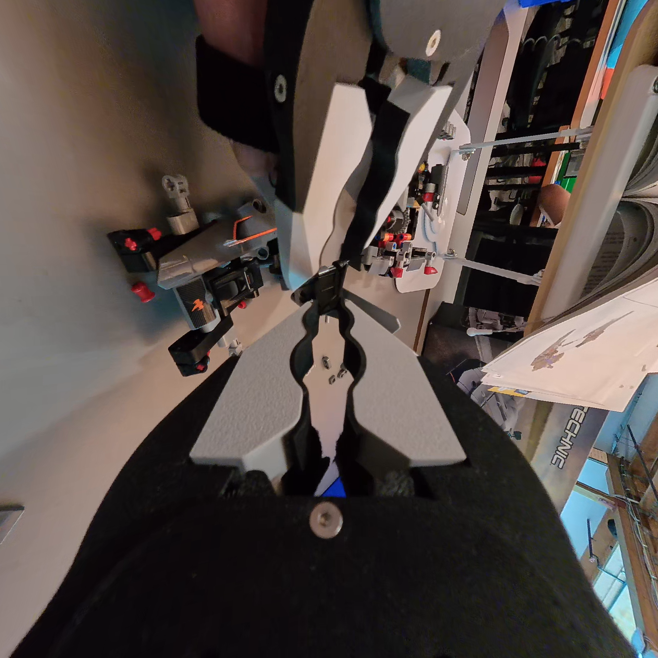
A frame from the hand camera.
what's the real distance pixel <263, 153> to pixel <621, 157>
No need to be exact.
12 inches.

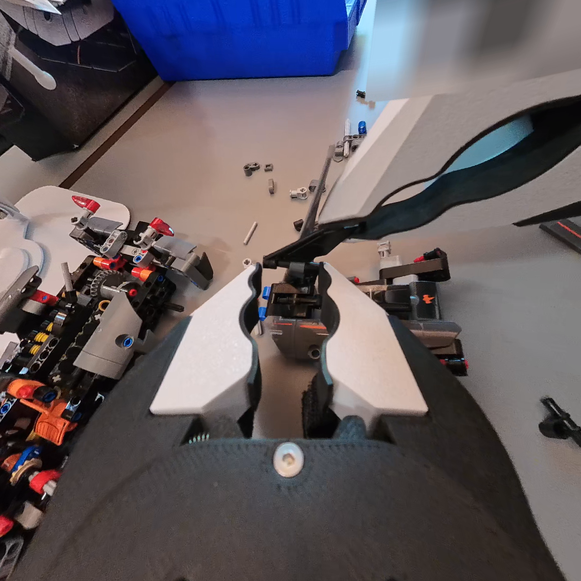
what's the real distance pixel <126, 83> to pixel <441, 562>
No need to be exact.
21 inches.

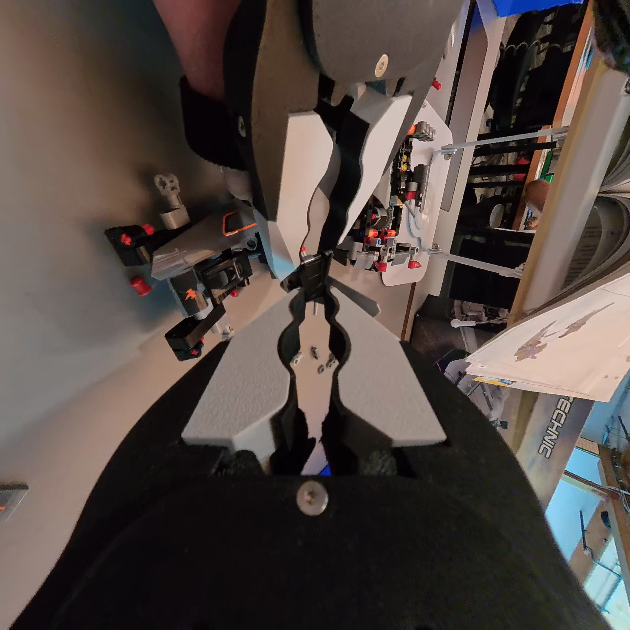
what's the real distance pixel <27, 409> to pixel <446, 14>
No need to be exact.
9 inches.

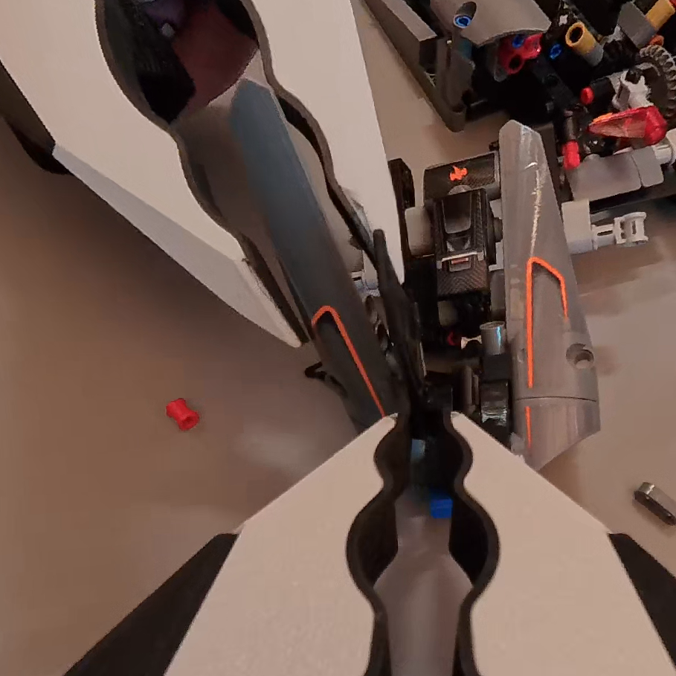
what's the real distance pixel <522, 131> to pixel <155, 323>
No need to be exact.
5 inches.

